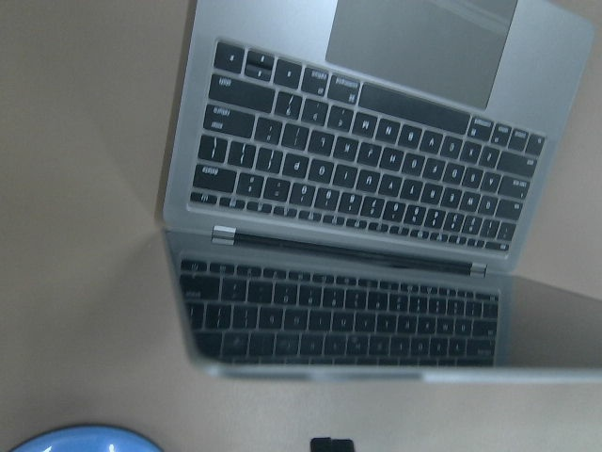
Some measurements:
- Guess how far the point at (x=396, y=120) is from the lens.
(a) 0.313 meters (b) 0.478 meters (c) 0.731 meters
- a
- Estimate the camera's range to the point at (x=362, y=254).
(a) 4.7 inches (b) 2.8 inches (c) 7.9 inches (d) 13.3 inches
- d
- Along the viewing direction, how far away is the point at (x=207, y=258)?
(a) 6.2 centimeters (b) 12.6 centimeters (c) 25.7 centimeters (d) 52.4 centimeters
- c
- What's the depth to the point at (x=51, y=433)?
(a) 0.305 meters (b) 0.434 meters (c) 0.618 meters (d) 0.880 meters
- a
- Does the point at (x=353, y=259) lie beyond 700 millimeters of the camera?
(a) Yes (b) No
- b
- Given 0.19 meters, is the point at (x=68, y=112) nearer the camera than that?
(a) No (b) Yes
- a
